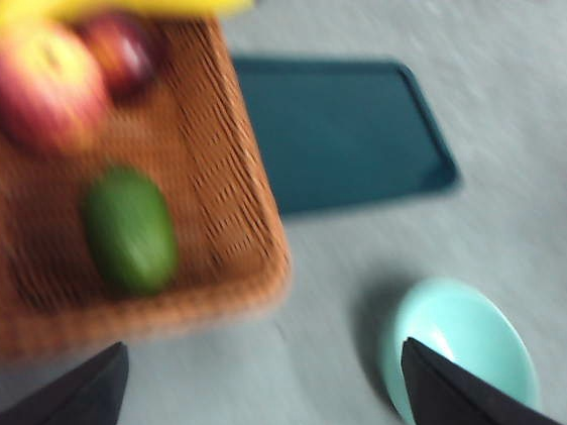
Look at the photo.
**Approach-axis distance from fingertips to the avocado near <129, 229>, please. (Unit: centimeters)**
Only counting the approach direction, the avocado near <129, 229> is forward of the fingertip plane by 15.1 cm.

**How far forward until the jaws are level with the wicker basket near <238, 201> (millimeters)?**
For the fingertips to be even with the wicker basket near <238, 201>, the arm must advance 206 mm.

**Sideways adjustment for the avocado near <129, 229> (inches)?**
Lining my fingers up with the avocado near <129, 229> takes a sideways move of 3.2 in to the left.

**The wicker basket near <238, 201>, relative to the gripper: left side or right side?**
Relative to my fingers, the wicker basket near <238, 201> is on my left.

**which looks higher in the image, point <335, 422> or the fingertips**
In the image, the fingertips appear higher than point <335, 422>.

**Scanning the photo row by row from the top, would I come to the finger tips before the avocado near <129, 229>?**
No.

